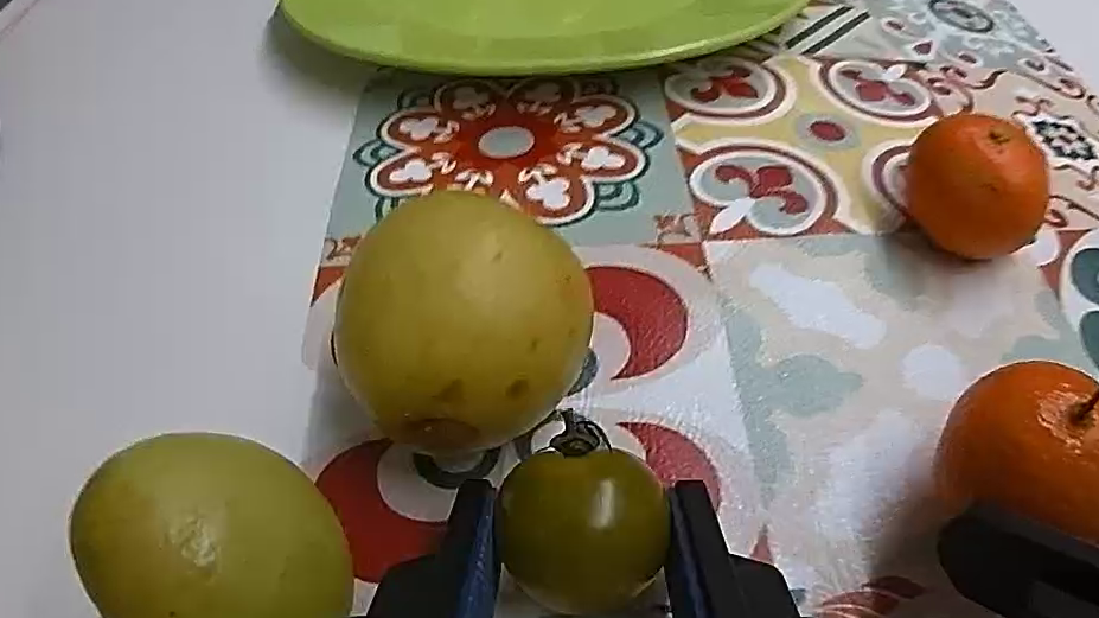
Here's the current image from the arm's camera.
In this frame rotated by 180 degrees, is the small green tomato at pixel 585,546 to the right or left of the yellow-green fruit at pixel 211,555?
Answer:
Left.
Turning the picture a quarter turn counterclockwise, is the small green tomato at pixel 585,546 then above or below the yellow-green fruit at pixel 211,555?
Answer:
Above.
